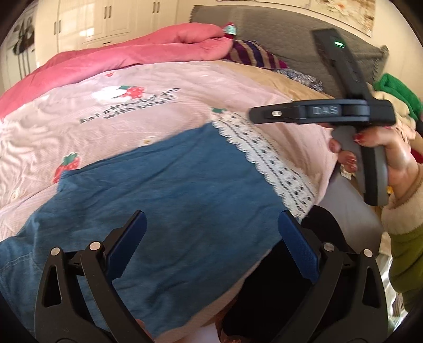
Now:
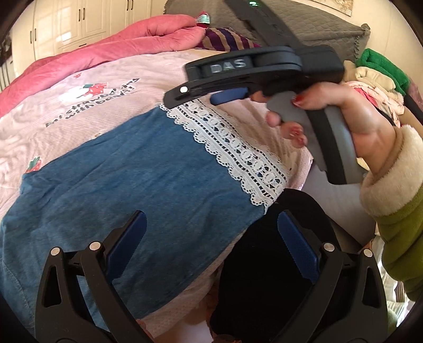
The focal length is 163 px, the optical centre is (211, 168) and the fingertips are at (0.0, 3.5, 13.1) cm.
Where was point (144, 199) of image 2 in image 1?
[207, 208]
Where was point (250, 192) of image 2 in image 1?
[289, 206]
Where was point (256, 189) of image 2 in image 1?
[293, 205]
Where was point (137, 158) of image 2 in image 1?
[199, 171]
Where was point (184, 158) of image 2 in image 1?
[241, 175]
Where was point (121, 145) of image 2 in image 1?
[181, 156]
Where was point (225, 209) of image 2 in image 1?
[270, 220]
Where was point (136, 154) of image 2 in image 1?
[198, 167]
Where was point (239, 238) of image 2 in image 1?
[275, 245]
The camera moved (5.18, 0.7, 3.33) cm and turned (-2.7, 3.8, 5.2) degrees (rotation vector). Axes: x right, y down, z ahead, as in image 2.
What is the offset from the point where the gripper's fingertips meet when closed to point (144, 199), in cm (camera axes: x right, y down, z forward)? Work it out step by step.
Same point in image 1: (207, 208)
Lens distortion: too large to triangulate
Depth ≈ 14.5 cm
Right of the camera ≈ -6.4 cm
Down from the camera ≈ 3.0 cm
From the fingertips = (right, down, depth) − fingertips = (-6.4, 3.0, 14.5) − (0.0, 3.5, 13.1) = (-6.4, -0.5, 1.4) cm
Between the fingers? no
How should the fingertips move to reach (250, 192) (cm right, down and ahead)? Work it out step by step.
Same point in image 1: (289, 206)
Lens distortion: too large to triangulate
Depth ≈ 16.6 cm
Right of the camera = (x − centre x) × depth / focal length = (250 − 211) × 16.6 / 163 = 4.0 cm
Down from the camera = (y − centre y) × depth / focal length = (192 − 168) × 16.6 / 163 = 2.4 cm
From the fingertips = (right, down, depth) − fingertips = (4.0, 2.4, 16.6) − (0.0, 3.5, 13.1) = (4.0, -1.1, 3.5) cm
Between the fingers? no
